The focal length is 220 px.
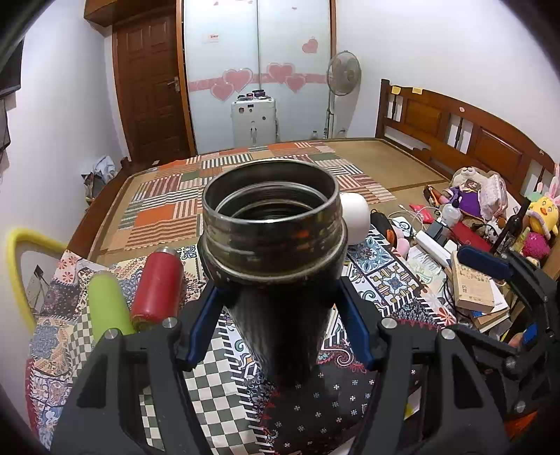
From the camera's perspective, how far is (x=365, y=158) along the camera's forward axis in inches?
46.20

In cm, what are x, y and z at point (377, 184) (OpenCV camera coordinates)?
(44.8, -19.1, 91.2)

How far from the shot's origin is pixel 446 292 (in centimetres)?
40.6

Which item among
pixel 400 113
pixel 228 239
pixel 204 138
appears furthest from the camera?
pixel 204 138

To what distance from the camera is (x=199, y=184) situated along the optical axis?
0.94 m

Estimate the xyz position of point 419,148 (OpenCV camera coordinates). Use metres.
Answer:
(0.972, -0.537, 1.208)

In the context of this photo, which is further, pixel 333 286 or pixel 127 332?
pixel 127 332

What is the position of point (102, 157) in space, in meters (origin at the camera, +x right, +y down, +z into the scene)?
(-1.779, -0.683, 1.519)

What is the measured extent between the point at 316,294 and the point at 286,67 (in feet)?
7.40

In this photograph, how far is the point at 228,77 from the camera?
5.308 ft

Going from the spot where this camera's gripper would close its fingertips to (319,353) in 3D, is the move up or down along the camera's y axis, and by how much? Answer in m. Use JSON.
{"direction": "down", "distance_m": 0.108}

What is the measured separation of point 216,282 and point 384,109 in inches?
71.69

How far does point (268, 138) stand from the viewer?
1.74m

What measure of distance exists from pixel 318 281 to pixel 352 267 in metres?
0.26

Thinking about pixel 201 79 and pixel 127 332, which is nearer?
pixel 127 332

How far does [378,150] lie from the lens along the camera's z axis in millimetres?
1305

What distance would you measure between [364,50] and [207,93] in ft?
4.91

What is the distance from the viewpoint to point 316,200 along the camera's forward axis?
0.09 m

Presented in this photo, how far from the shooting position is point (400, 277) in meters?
0.28

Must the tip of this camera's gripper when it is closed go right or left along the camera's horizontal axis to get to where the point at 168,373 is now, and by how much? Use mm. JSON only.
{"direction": "left", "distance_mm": 33}

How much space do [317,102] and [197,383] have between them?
2405 millimetres

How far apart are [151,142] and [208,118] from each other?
1006 mm

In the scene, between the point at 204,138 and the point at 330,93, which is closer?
the point at 330,93

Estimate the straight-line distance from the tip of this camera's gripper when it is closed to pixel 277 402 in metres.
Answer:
0.15

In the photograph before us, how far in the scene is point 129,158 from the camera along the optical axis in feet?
7.21

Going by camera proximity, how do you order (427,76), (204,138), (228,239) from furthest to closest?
1. (204,138)
2. (427,76)
3. (228,239)

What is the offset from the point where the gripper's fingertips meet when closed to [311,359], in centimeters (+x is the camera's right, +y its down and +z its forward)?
(2.3, 6.2, 0.3)
